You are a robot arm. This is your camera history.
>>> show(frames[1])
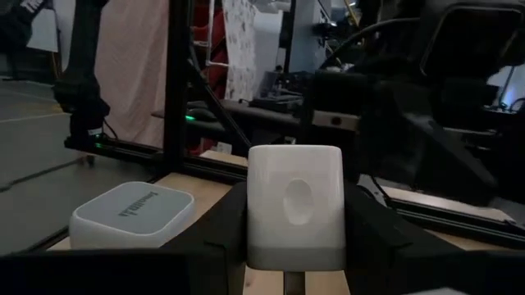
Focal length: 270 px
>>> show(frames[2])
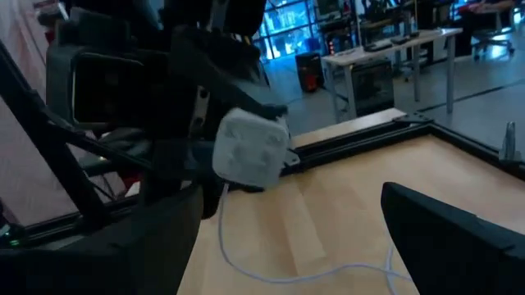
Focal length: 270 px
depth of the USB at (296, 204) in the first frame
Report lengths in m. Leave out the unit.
0.082

